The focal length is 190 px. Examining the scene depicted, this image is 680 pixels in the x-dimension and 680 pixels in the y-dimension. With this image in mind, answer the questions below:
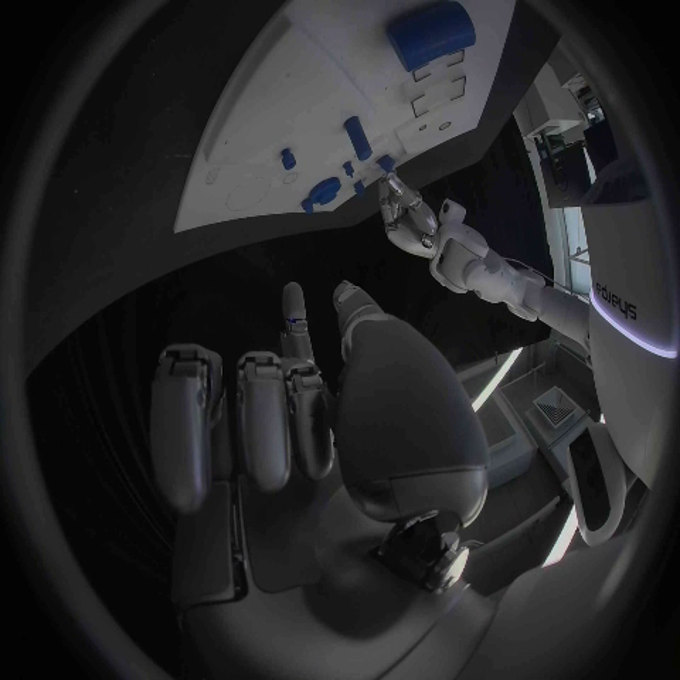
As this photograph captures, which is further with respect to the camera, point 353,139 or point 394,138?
point 394,138

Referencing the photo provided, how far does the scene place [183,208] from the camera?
15.1 centimetres

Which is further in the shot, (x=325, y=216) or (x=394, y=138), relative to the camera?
(x=325, y=216)

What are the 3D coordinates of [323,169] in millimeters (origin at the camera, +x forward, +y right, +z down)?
(248, -18, -208)

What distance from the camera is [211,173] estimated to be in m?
0.137

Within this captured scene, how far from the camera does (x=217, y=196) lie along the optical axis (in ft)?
0.569

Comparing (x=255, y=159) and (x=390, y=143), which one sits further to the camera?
(x=390, y=143)

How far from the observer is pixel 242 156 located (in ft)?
0.420

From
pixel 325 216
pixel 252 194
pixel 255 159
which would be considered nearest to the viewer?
pixel 255 159

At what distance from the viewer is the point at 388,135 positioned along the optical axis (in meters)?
0.212

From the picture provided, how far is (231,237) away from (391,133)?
0.303 m

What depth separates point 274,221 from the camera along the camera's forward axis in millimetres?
353

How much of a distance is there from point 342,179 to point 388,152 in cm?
9.5

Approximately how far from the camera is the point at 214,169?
134 millimetres

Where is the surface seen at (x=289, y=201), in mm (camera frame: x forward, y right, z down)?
(296, -79, -192)

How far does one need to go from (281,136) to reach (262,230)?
25.3cm

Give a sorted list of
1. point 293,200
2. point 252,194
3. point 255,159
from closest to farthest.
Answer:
point 255,159 < point 252,194 < point 293,200

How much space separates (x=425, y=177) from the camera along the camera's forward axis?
0.502m

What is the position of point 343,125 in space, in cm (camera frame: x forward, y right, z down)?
(15.0, 0.9, -17.7)

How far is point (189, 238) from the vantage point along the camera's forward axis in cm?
21.7

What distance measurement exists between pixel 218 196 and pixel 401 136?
0.870 feet

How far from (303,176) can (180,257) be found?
0.223 m

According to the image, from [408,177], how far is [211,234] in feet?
1.700
